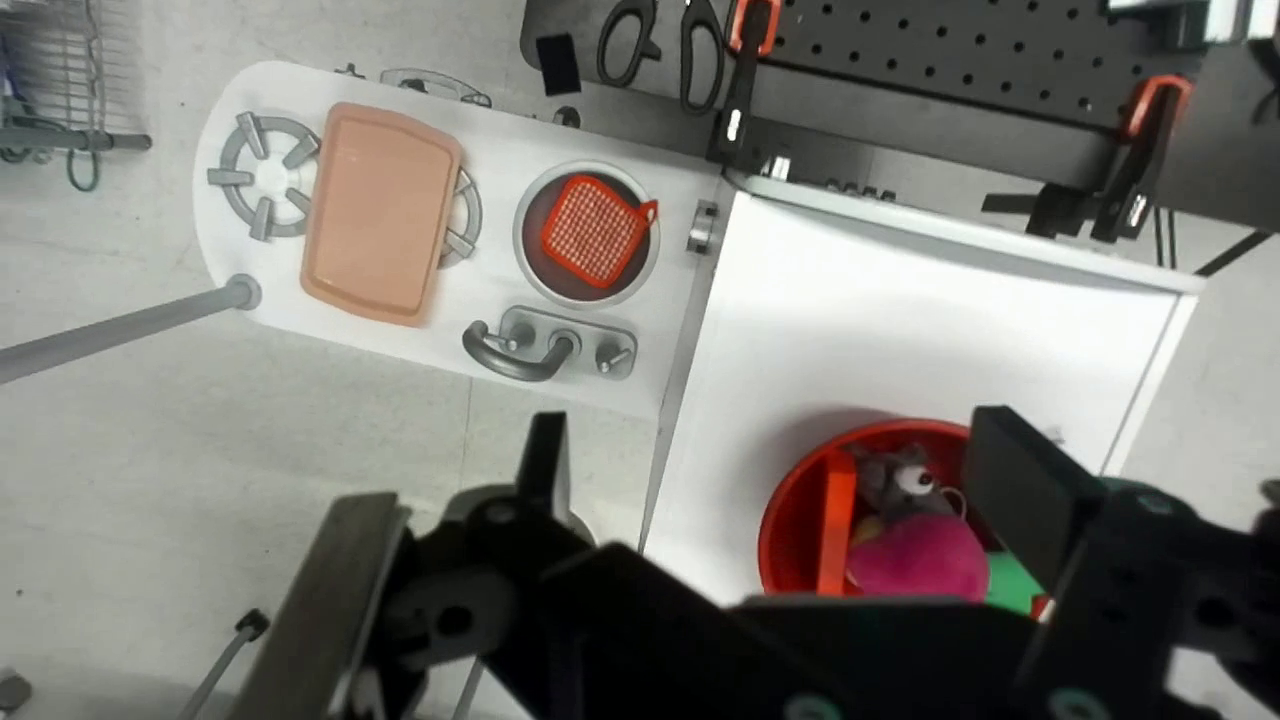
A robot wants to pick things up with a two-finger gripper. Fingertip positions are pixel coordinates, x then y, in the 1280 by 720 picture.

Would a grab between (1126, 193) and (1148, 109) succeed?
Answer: No

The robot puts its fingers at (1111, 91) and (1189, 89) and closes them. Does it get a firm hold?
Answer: No

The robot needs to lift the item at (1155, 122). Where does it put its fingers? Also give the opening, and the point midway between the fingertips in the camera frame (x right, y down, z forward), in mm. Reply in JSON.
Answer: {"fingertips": [[1086, 162], [1178, 167]], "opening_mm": 57, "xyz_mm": [328, -129, 487]}

